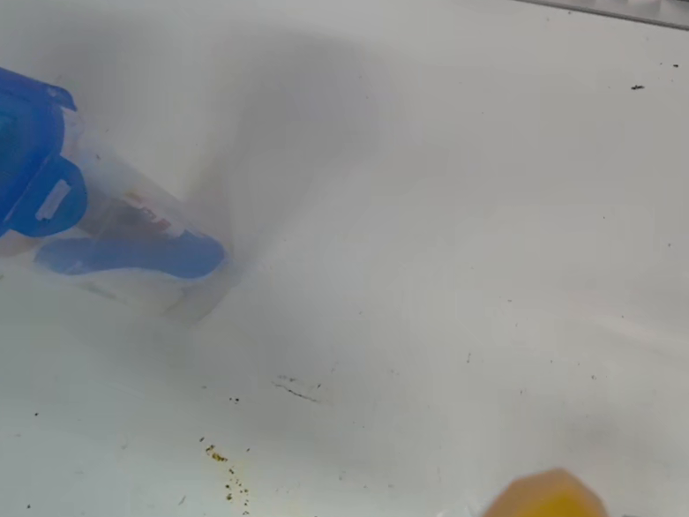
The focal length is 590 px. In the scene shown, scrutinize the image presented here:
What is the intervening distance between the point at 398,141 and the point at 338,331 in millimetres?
126

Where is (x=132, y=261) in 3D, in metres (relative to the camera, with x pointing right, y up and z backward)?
(-0.104, -0.001, -0.350)

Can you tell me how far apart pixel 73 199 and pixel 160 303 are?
4.78 inches

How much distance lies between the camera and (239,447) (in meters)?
0.368

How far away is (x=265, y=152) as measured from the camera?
0.438 metres

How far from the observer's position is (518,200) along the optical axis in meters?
0.356

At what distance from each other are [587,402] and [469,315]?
0.264 ft

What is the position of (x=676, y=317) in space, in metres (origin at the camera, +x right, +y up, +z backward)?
(0.183, -0.031, -0.297)

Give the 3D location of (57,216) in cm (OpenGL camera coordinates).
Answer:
(-11.7, 1.8, -29.5)

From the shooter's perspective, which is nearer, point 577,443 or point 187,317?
point 577,443

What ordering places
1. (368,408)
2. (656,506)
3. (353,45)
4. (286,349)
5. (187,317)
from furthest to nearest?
(353,45), (187,317), (286,349), (368,408), (656,506)

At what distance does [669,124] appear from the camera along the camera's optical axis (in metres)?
0.336

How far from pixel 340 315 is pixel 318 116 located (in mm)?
142

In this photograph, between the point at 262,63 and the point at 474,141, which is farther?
the point at 262,63

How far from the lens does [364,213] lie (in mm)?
391

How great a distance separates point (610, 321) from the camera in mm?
310

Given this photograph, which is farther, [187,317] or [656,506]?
[187,317]

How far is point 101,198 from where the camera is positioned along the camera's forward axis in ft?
1.040

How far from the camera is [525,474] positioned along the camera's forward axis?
11.90 inches

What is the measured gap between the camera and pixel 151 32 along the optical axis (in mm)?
525

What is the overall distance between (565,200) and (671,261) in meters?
0.072

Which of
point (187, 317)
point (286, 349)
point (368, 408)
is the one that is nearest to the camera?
point (368, 408)

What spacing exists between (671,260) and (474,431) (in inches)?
5.70
